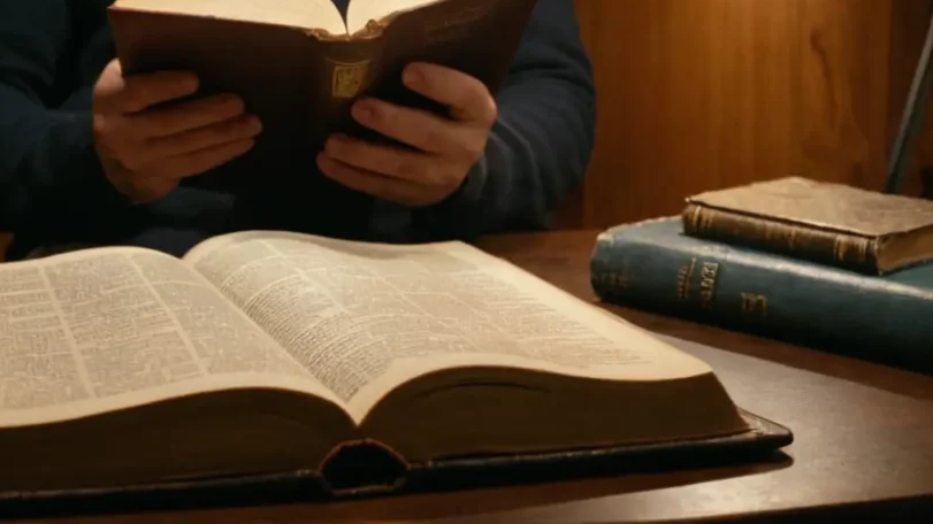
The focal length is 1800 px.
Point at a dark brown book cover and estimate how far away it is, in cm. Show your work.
Location: (324, 64)
Endpoints: (123, 71), (522, 32)
Size in pixels = √((522 − 123)² + (71 − 32)²) = 401 px
Actual size ≈ 24.9 cm
Distance = focal length × actual size / size in pixels = 1800 × 24.9 / 401 = 111.8 cm
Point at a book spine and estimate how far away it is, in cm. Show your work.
Location: (782, 237)
Endpoints: (683, 216), (876, 259)
Size in pixels = √((876 − 683)² + (259 − 216)²) = 198 px
Actual size ≈ 12.1 cm
Distance = focal length × actual size / size in pixels = 1800 × 12.1 / 198 = 110.0 cm
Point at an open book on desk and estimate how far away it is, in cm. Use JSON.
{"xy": [230, 372], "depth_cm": 85.6}
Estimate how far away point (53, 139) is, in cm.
130.7
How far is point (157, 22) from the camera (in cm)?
104.7
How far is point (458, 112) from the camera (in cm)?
119.2
